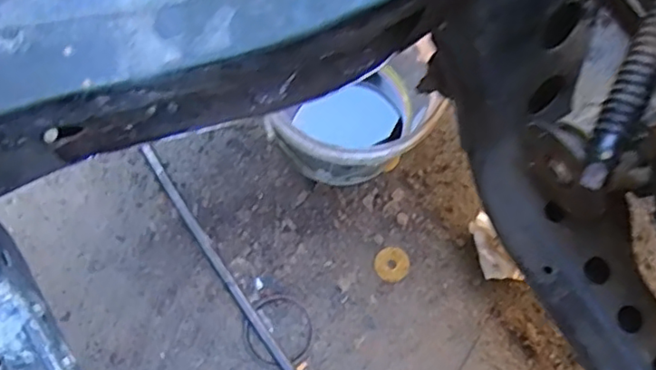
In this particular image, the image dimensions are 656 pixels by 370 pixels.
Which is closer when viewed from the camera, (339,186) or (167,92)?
(167,92)

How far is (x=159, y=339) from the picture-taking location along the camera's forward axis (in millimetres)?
975

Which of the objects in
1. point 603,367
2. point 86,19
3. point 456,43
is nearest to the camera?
point 86,19

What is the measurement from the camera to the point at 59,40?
19.05 inches

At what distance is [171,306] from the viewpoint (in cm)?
98.7

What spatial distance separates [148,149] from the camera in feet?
3.341

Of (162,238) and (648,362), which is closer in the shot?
(648,362)

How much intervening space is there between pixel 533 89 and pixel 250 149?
54.4 cm

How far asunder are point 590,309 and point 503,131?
218 millimetres

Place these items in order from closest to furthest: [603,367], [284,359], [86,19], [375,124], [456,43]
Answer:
[86,19], [456,43], [603,367], [284,359], [375,124]

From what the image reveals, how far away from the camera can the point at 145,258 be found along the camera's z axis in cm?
100.1

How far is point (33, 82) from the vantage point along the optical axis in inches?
18.93

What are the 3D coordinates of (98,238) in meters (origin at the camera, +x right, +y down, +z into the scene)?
(-0.381, 0.088, 0.998)

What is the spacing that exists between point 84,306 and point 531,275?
0.699 m

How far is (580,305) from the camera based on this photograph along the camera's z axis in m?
0.667

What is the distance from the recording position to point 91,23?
1.604ft

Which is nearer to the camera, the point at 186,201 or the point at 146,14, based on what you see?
the point at 146,14

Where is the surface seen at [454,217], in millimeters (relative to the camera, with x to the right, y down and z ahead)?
(219, 56, 1041)

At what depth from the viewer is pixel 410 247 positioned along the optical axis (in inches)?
40.43

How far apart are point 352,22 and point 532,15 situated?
0.181m

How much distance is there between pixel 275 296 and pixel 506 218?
443mm

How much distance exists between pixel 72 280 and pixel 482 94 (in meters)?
0.732

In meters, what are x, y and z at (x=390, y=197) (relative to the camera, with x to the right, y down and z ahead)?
(0.108, 0.021, 1.044)
